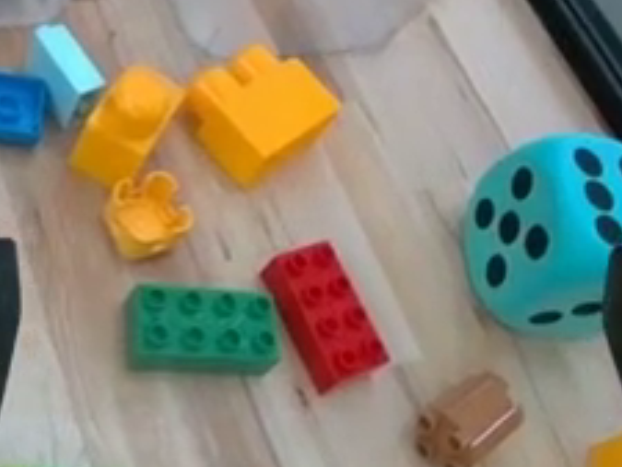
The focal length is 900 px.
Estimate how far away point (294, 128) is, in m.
0.455
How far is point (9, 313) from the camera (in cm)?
10.4
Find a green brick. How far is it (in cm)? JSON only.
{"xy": [197, 327], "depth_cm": 38.4}
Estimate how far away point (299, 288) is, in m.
0.417
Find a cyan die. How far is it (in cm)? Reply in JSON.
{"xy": [573, 200], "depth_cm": 42.9}
